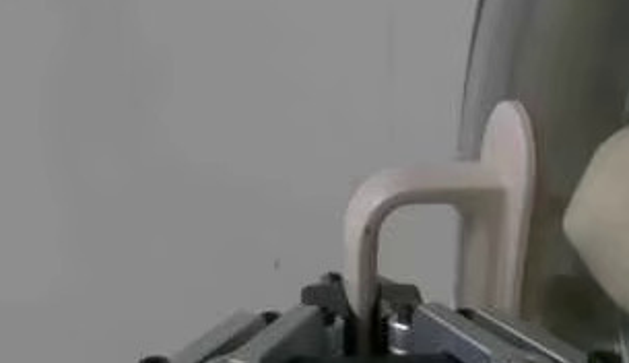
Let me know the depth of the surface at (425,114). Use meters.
0.495 m.

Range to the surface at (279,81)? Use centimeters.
48.8 cm.

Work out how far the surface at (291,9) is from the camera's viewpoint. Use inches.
18.7 in.

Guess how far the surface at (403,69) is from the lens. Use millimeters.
487 mm.

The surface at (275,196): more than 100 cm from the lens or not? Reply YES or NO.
NO.

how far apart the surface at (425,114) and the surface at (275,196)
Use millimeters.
127 mm.

